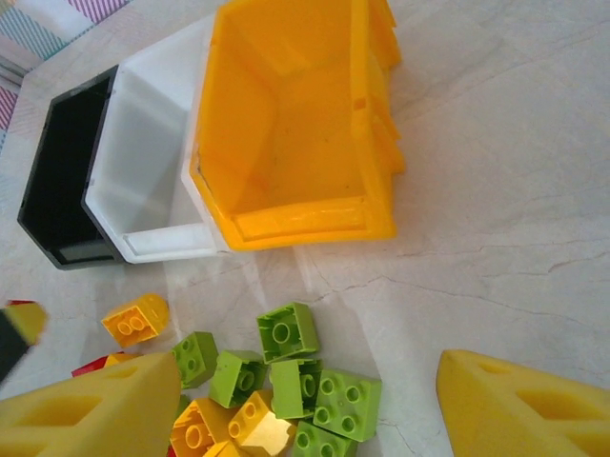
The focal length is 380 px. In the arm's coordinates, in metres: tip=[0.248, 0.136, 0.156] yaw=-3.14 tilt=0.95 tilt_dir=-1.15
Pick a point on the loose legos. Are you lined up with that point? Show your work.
Loose legos: pixel (324, 401)
Where the gripper would land, going straight down: (433, 372)
Error right in the image ≈ -0.058 m
Error up in the image ≈ -0.014 m
Image right, in the arm's axes = (cos(yaw), sin(yaw)) = (cos(-3.14), sin(-3.14)) = (-1.000, -0.002)
Image up, in the arm's axes = (-sin(yaw), cos(yaw)) = (0.002, -1.000)
Move = error right × image right + error up × image up = -0.058 × (-1.000, -0.002) + (-0.014) × (0.002, -1.000) = (0.058, 0.014) m
New position = tip + move = (0.248, 0.136) + (0.058, 0.014) = (0.306, 0.150) m
Distance to move = √(0.058² + 0.014²) = 0.060 m
Lined up (within 0.02 m)? 0.060 ≥ 0.02, so no
